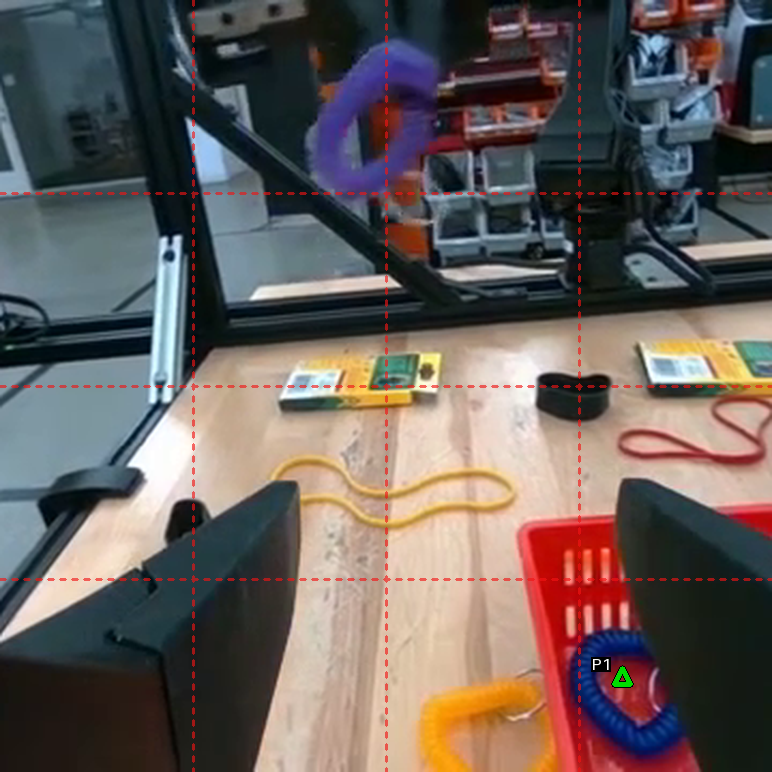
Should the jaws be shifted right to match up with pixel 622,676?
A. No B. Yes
B
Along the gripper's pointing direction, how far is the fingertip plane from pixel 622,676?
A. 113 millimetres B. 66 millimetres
A
